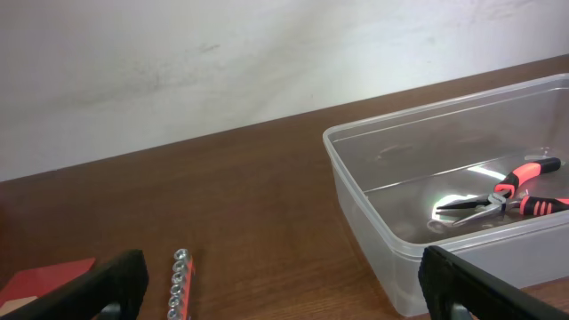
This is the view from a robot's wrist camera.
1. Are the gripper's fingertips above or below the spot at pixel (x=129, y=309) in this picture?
Above.
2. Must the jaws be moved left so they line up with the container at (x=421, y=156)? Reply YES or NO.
NO.
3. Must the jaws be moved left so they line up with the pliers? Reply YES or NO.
NO.
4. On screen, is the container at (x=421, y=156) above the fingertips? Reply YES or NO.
YES.
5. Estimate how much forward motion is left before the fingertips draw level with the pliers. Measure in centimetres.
19.0 centimeters.
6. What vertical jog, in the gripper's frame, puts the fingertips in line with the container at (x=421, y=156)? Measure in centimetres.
8.2 centimeters down.
